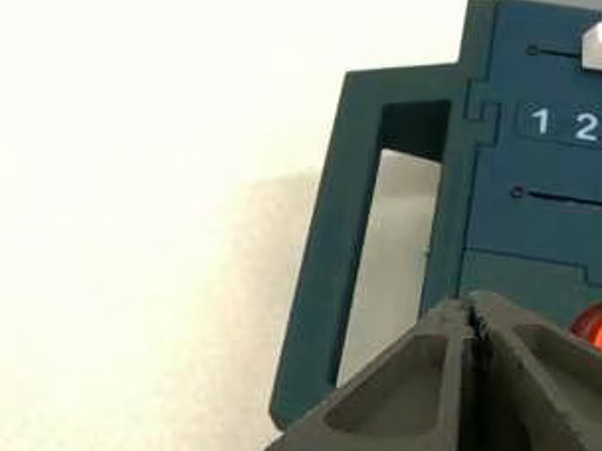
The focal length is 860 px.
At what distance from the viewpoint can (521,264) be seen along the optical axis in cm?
25.2

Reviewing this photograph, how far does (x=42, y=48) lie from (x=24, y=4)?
1.11 inches

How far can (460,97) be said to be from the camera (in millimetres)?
277

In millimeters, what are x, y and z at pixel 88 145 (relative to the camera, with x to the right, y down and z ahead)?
(-89, -35, 378)

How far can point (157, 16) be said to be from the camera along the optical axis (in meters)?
0.406

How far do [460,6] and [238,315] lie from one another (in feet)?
0.590

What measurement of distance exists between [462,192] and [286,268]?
4.11 inches

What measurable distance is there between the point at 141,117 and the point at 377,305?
13.5cm

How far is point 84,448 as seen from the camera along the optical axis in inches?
12.72

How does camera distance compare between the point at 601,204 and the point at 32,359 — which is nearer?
the point at 601,204

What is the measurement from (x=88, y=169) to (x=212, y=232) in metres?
0.062

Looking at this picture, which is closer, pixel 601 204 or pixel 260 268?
pixel 601 204

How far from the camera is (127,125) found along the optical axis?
382 mm

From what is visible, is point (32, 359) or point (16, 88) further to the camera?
point (16, 88)

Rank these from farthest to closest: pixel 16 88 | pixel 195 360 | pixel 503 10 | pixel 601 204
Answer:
pixel 16 88, pixel 195 360, pixel 503 10, pixel 601 204

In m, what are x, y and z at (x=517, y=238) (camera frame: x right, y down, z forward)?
(0.066, 0.004, 0.255)

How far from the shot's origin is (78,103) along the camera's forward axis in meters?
0.388

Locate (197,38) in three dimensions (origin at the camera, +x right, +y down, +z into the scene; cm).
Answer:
(-4.6, -8.6, 39.9)

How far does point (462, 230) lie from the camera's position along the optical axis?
257mm

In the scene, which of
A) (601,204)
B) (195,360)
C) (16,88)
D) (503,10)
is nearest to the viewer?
(601,204)

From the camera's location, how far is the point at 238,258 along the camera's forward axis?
0.351 m

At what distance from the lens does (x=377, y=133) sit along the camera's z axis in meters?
0.276

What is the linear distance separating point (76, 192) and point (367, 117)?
0.146 m
